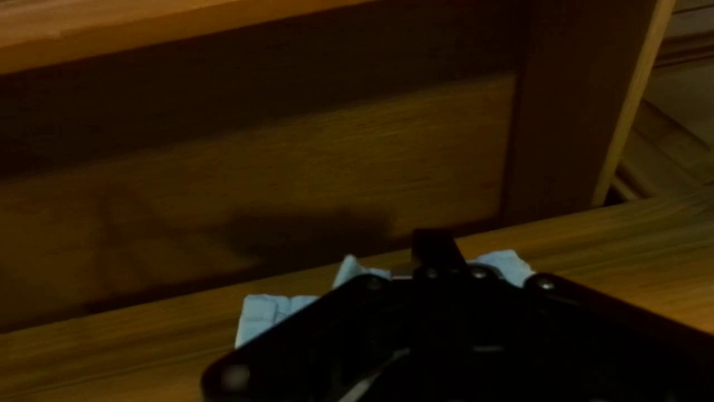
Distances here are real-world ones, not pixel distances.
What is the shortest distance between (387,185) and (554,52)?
181mm

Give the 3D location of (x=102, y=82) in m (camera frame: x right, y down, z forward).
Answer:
(-0.187, -0.088, 0.299)

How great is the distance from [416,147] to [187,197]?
216 mm

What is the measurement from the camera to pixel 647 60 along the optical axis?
0.218 metres

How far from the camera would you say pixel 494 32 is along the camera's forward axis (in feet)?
1.041

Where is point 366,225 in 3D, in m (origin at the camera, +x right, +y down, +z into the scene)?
(0.008, 0.024, 0.434)

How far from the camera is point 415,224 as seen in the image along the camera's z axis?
442 mm

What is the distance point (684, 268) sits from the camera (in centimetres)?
16.5

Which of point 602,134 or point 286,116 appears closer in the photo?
point 602,134

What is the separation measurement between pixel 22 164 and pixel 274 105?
209 millimetres

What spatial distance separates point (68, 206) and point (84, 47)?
260 mm

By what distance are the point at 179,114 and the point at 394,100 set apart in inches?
6.84

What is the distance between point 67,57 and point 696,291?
0.863 ft

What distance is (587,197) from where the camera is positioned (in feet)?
0.955

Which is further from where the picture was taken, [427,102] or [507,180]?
[507,180]

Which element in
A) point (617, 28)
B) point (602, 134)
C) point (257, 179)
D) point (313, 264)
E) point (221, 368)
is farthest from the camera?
point (313, 264)

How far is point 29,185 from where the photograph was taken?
34.5 cm

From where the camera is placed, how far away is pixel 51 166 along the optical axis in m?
0.336

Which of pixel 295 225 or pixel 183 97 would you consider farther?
pixel 295 225

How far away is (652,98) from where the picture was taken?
0.343 metres

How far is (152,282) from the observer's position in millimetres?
439

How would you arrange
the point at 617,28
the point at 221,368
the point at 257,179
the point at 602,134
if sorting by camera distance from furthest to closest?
1. the point at 257,179
2. the point at 602,134
3. the point at 617,28
4. the point at 221,368

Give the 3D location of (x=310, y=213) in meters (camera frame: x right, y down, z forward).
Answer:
(-0.049, 0.010, 0.411)
